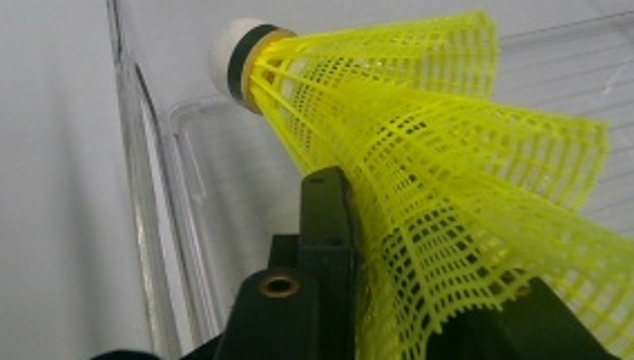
Between pixel (x=282, y=43) and pixel (x=630, y=77), the nearer to the camera turns out to be pixel (x=282, y=43).
For pixel (x=273, y=83) versus pixel (x=498, y=289), the deeper object is pixel (x=273, y=83).
Pixel (x=452, y=356) and pixel (x=152, y=50) differ in depth, and the closer of them is pixel (x=452, y=356).
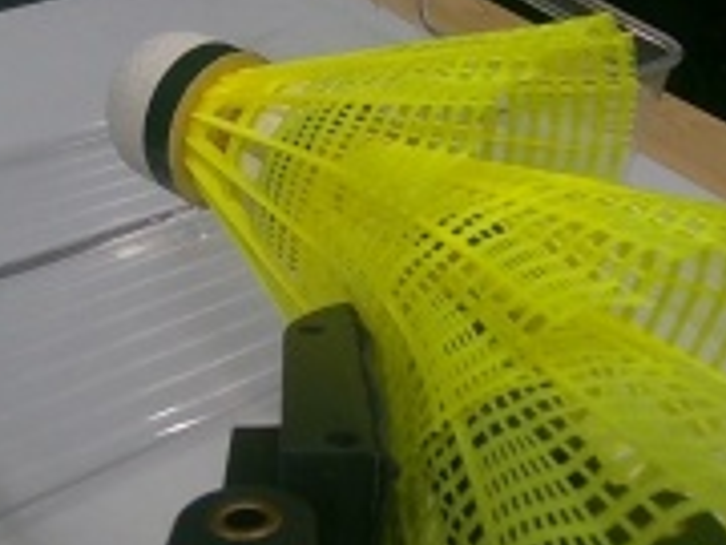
Between pixel (x=215, y=377) and pixel (x=219, y=542), the nearer to the camera turns out to be pixel (x=219, y=542).
For pixel (x=114, y=240) versus pixel (x=187, y=397), the deeper object is pixel (x=187, y=397).
Pixel (x=54, y=143) and pixel (x=711, y=82) differ in depth, and the closer of them is pixel (x=54, y=143).
